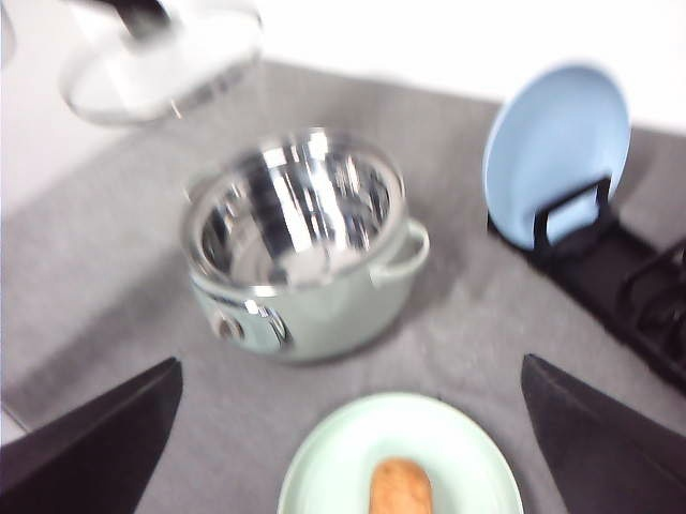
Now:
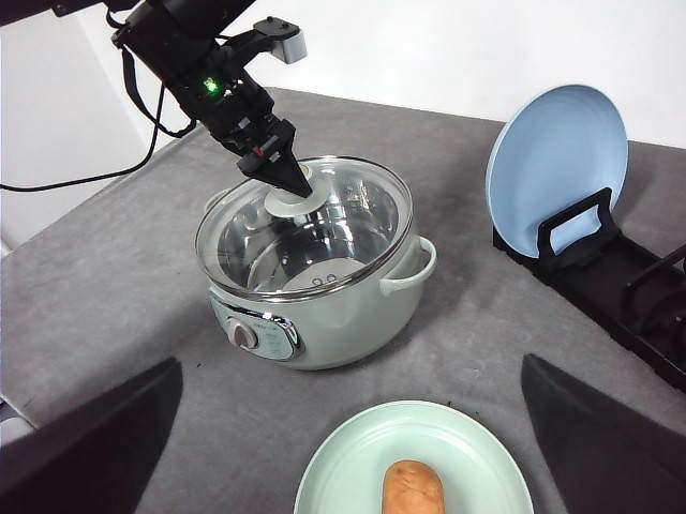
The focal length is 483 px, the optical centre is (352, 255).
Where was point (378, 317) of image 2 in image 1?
[368, 309]
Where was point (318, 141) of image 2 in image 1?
[307, 118]
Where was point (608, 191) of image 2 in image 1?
[607, 178]
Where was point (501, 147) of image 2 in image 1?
[500, 128]
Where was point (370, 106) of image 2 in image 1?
[363, 82]
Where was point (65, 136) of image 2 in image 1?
[46, 107]
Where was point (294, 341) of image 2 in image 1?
[280, 333]
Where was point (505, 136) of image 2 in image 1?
[505, 117]
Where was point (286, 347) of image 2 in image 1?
[273, 340]
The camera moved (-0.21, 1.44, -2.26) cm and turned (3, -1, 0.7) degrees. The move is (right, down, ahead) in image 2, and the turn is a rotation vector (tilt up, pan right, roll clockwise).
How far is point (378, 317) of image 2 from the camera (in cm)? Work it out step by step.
Same point in image 1: (368, 309)
Lens distortion: small
Corrected for the turn = (368, 309) rotated by (-3, 1, -0.7) degrees = (377, 335)
Parallax in y = 335 − 317 = 18 px
Pixels from centre = 335 − 255 = 80 px
Depth = (focal length × move down − pixels from centre × move ahead) ÷ parallax = (483 × 1.44 − 80 × (-2.26)) ÷ 18 = (695.52 − (-180.8)) ÷ 18 = 876.32 ÷ 18 = 48.7 cm
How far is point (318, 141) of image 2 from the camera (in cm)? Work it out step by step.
Same point in image 1: (307, 118)
Lens distortion: small
Corrected for the turn = (307, 118) rotated by (-3, 1, -0.7) degrees = (315, 146)
Parallax in y = 146 − 141 = 5 px, too small to triangulate
Depth ≈ 91.6 cm
